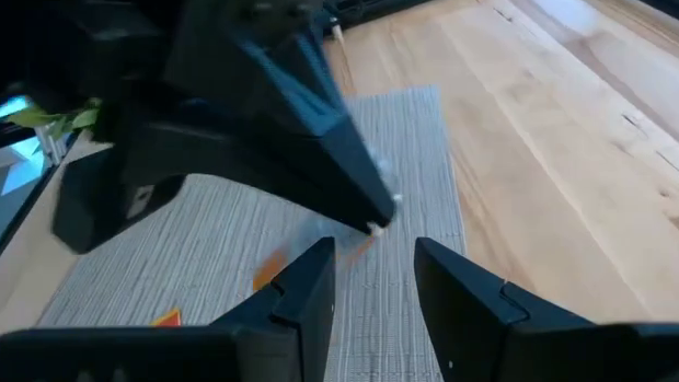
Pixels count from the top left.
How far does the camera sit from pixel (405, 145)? 32.2 cm.
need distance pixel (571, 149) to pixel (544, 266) 10.6 cm.
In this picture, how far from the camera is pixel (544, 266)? 21.8 cm.
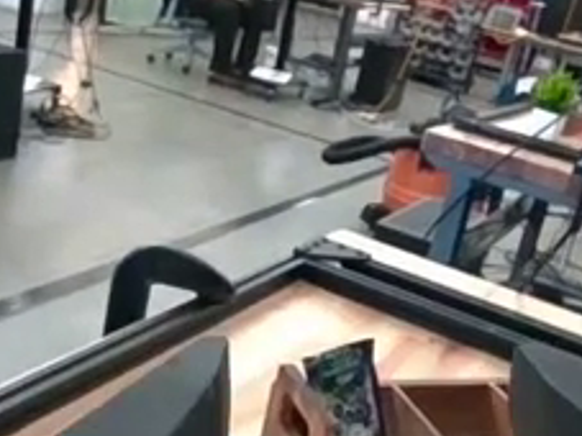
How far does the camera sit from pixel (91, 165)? 418.2 cm.
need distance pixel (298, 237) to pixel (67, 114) 160.9 cm.
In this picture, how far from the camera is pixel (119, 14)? 542.9 cm.
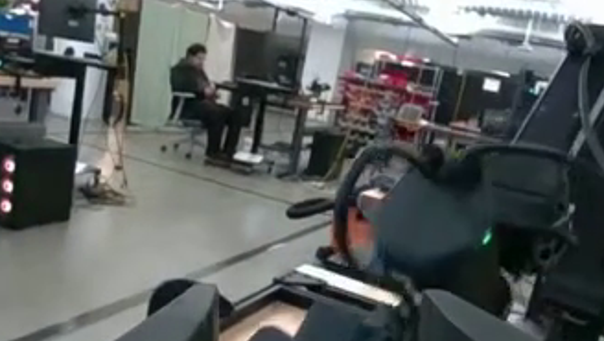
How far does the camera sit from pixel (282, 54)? 571.0 cm.
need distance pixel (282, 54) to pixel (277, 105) 48.4 cm.
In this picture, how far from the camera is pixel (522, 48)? 548.8 cm.
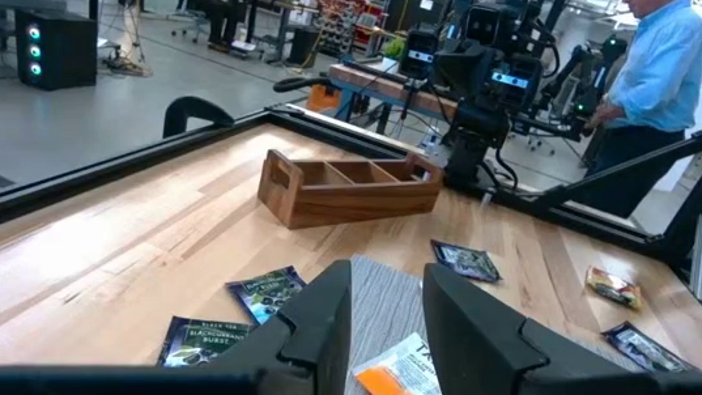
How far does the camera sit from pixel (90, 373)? 3.4 cm.
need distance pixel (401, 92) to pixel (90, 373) 185.0 cm.
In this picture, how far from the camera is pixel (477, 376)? 7.2 cm.
